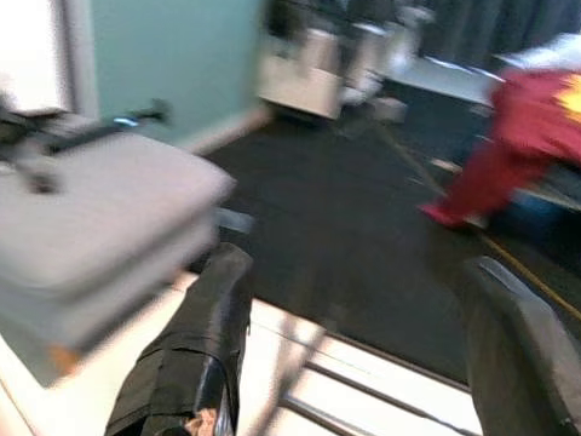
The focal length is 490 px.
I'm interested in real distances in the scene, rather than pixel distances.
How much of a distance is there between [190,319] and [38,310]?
883mm

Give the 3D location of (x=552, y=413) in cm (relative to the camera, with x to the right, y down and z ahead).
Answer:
(3.6, 2.7, 6.6)

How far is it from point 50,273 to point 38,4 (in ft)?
2.18

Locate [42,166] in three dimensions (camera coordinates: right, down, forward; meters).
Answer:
(-0.501, -0.104, 1.010)

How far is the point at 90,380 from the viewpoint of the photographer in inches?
39.96

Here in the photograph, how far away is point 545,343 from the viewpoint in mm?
70

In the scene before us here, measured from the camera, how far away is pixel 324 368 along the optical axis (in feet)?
3.50

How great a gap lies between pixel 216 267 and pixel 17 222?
3.000 ft

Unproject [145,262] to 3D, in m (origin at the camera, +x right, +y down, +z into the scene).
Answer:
(-0.298, 0.092, 1.026)

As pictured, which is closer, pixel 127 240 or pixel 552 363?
pixel 552 363

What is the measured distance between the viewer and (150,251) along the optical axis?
1.01 metres

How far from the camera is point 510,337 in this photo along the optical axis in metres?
0.07

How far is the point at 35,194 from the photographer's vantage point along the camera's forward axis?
3.089 ft

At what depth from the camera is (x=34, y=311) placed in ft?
2.75

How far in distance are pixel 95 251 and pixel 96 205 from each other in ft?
0.36

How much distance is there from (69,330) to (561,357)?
97.4cm

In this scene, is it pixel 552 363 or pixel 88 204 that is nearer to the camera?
pixel 552 363

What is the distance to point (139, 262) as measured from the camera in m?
1.00

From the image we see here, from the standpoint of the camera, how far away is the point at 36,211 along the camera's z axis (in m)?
0.91
